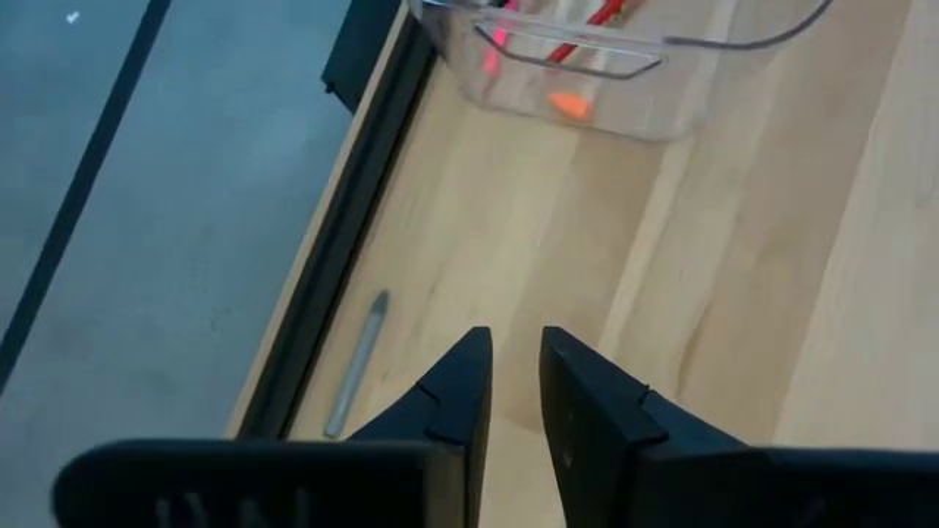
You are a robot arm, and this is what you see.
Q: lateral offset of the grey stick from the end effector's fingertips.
0.06 m to the left

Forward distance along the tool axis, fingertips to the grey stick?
0.15 m

